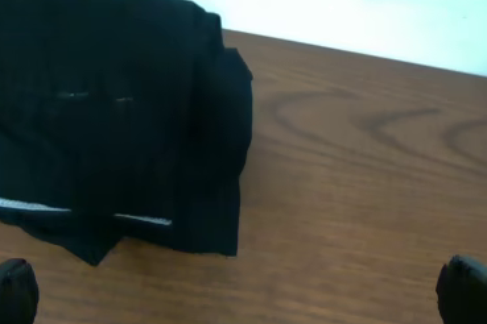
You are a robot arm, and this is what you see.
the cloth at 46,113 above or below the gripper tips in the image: Above.
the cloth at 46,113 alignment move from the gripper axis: 15.7cm to the left and 7.0cm down.
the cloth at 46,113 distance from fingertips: 30.0cm.
